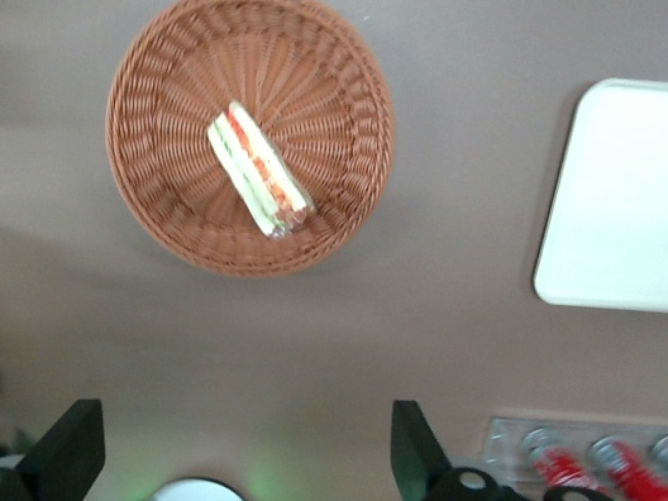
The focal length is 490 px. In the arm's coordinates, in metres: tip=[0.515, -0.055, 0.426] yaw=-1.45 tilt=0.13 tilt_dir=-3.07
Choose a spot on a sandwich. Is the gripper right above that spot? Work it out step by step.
Sandwich: pixel (259, 170)
Where the gripper would land: (274, 211)
Offset right in the image ≈ -0.014 m
Offset up in the image ≈ 0.034 m
Image right, in the arm's axes = (cos(yaw), sin(yaw)) = (cos(-1.45), sin(-1.45)) = (0.121, -0.993)
Image up, in the arm's axes = (-sin(yaw), cos(yaw)) = (0.993, 0.121)
Move = offset right × image right + offset up × image up = -0.014 × (0.121, -0.993) + 0.034 × (0.993, 0.121) = (0.032, 0.018) m
Target = tip + move = (0.515, -0.055) + (0.032, 0.018) = (0.547, -0.037) m
Length of the move = √(0.032² + 0.018²) = 0.037 m
Lined up (within 0.02 m)? 0.037 ≥ 0.02, so no
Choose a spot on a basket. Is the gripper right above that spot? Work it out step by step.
Basket: pixel (163, 66)
Where the gripper would land: (274, 211)
Offset right in the image ≈ -0.114 m
Offset up in the image ≈ 0.133 m
Image right, in the arm's axes = (cos(yaw), sin(yaw)) = (cos(-1.45), sin(-1.45)) = (0.121, -0.993)
Image up, in the arm's axes = (-sin(yaw), cos(yaw)) = (0.993, 0.121)
Move = offset right × image right + offset up × image up = -0.114 × (0.121, -0.993) + 0.133 × (0.993, 0.121) = (0.118, 0.129) m
Target = tip + move = (0.515, -0.055) + (0.118, 0.129) = (0.633, 0.074) m
Length of the move = √(0.118² + 0.129²) = 0.175 m
Lined up (within 0.02 m)? 0.175 ≥ 0.02, so no
